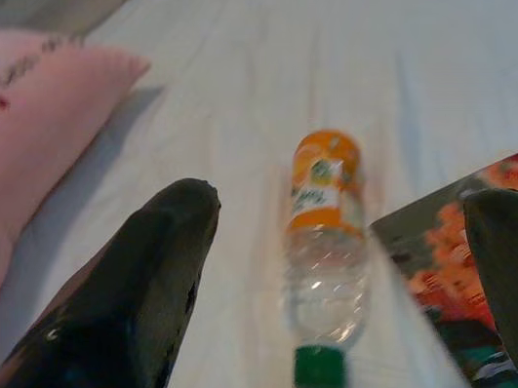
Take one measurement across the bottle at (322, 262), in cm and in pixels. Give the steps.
Real size: about 5.7 cm
Opposite edges: (288, 263), (365, 262)
Size in pixels = sqrt((365 - 288)^2 + (263 - 262)^2) = 77 px
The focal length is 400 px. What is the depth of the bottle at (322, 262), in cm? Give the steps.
Depth = focal length * real size / size in pixels = 400 * 5.7 / 77 = 29.6 cm
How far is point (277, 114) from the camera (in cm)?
46.2
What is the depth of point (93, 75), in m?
0.404
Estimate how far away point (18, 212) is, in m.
0.320
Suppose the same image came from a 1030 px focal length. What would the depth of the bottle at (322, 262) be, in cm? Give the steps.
Depth = focal length * real size / size in pixels = 1030 * 5.7 / 77 = 76.2 cm
